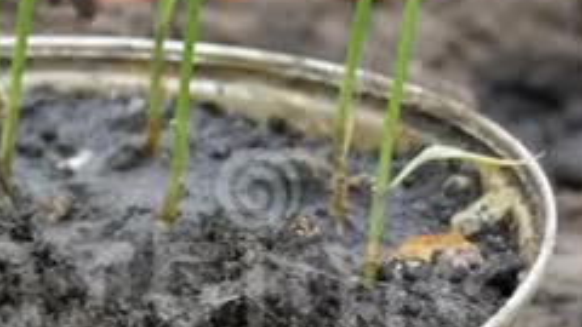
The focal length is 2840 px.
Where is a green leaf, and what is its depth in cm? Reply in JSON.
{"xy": [449, 156], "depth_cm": 55.8}
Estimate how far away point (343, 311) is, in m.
0.55
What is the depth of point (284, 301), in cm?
54.8
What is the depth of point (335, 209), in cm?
60.2
